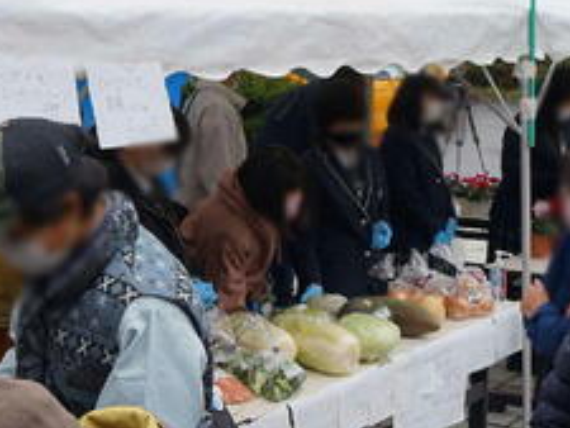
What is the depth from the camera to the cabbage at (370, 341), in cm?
466.0
